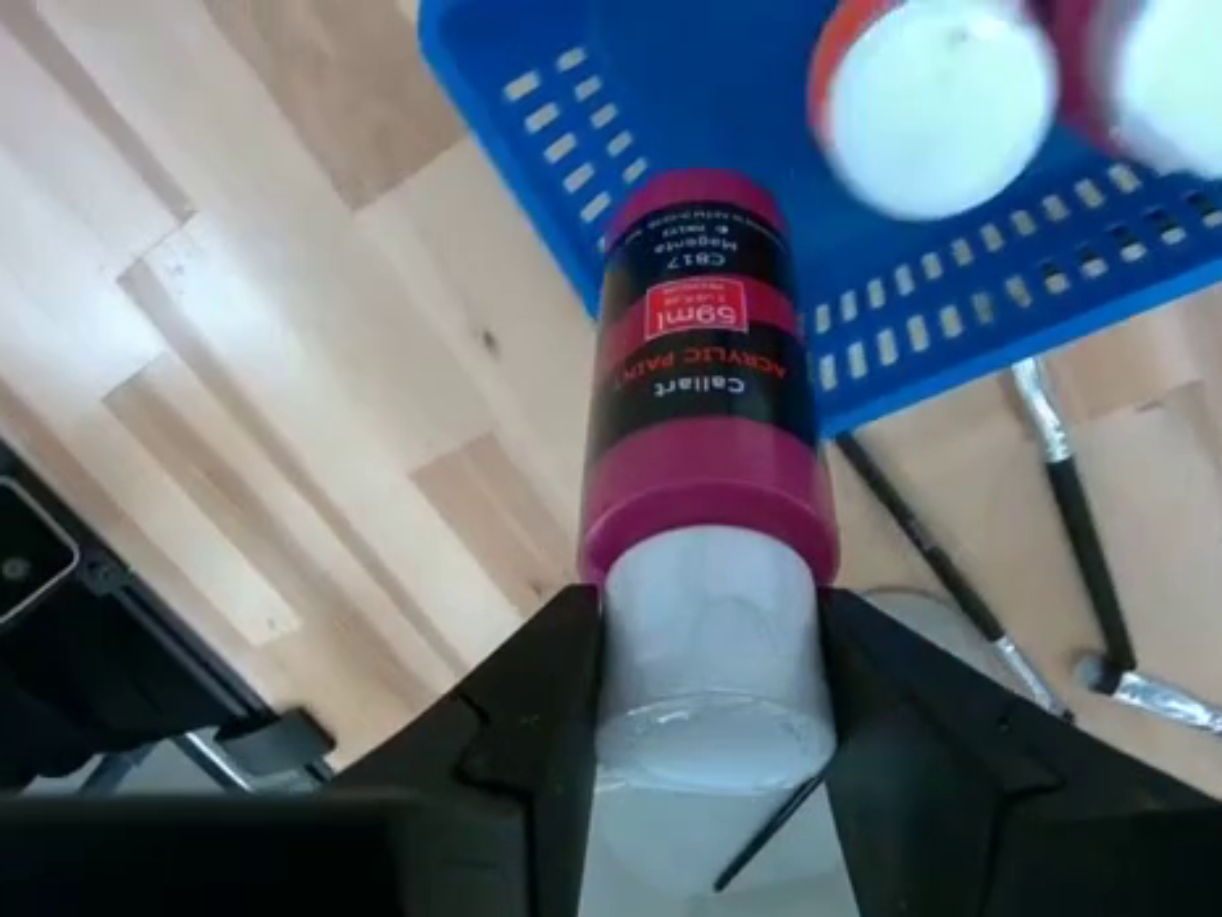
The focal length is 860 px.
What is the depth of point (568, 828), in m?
0.077
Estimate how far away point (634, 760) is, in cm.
9.4
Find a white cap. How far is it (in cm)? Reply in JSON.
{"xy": [716, 723], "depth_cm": 8.9}
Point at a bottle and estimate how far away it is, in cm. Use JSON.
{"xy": [710, 513], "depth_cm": 10.1}
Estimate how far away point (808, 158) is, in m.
0.207
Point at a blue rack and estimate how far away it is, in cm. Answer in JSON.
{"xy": [611, 90], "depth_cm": 20.6}
